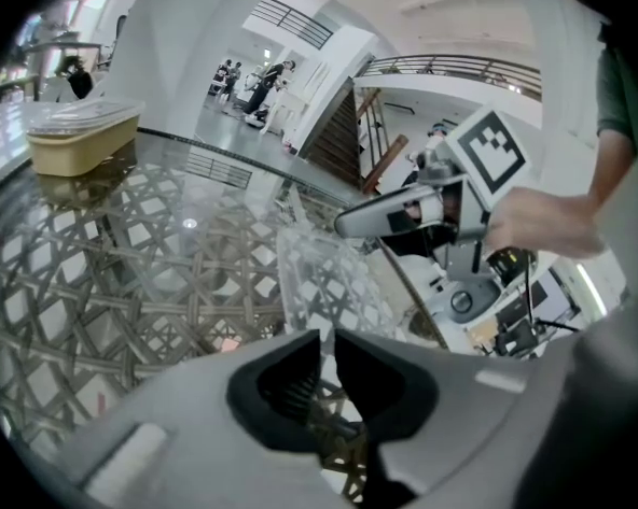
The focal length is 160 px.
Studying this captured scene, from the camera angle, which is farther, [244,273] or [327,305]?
[327,305]

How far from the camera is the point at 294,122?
6.872ft

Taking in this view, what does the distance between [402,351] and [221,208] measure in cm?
21.8

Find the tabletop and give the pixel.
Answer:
(99, 280)

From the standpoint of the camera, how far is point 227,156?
25.2 centimetres

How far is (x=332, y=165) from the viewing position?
2.527 metres

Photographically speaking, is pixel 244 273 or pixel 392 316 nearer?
pixel 244 273

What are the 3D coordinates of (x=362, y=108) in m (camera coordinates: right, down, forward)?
(1.073, -3.620, 3.119)

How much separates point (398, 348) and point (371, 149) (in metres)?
3.782

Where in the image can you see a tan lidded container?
[78, 139]

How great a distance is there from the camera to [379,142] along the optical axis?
281.8cm

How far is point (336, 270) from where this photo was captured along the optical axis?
0.727ft

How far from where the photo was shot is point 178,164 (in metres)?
0.173

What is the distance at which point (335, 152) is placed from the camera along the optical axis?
2.592 m

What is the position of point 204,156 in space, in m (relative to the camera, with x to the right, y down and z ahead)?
(-0.195, -0.165, 0.217)

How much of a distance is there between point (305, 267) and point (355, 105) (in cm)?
491.8

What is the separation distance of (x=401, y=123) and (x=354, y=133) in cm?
138.3

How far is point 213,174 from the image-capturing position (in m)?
0.206

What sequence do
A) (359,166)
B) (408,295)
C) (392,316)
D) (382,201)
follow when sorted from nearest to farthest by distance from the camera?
(382,201) < (392,316) < (408,295) < (359,166)
